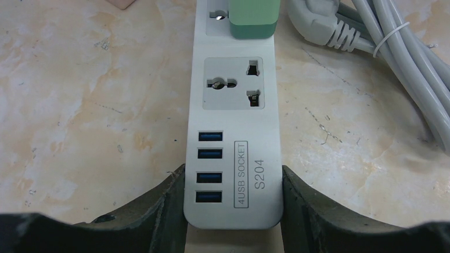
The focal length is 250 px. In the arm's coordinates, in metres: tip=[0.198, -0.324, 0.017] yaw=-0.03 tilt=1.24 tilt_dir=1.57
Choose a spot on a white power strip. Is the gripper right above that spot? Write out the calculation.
White power strip: pixel (233, 181)
Where the gripper would land: (234, 171)
Gap right in the image ~ 0.001 m
Gap up in the image ~ -0.011 m
Image right, in the arm's axes = (cos(yaw), sin(yaw)) = (cos(-0.03), sin(-0.03)) = (1.000, -0.030)
Image up, in the arm's axes = (-sin(yaw), cos(yaw)) = (0.030, 1.000)
Move = gap right * image right + gap up * image up = 0.001 * (1.000, -0.030) + (-0.011) * (0.030, 1.000) = (0.001, -0.011) m
Goal = tip + move = (0.198, -0.324) + (0.001, -0.011) = (0.199, -0.335) m
Length of the move = sqrt(0.001**2 + (-0.011)**2) = 0.011 m
Lined up (within 0.02 m)? 0.011 < 0.02, so yes
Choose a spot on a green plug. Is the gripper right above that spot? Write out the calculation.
Green plug: pixel (253, 14)
Where the gripper would land: (234, 171)
Gap right in the image ~ 0.014 m
Gap up in the image ~ 0.076 m
Image right, in the arm's axes = (cos(yaw), sin(yaw)) = (cos(-0.03), sin(-0.03)) = (1.000, -0.030)
Image up, in the arm's axes = (-sin(yaw), cos(yaw)) = (0.030, 1.000)
Move = gap right * image right + gap up * image up = 0.014 * (1.000, -0.030) + 0.076 * (0.030, 1.000) = (0.016, 0.076) m
Goal = tip + move = (0.198, -0.324) + (0.016, 0.076) = (0.214, -0.248) m
Length of the move = sqrt(0.016**2 + 0.076**2) = 0.078 m
Lined up (within 0.02 m)? 0.078 >= 0.02, so no
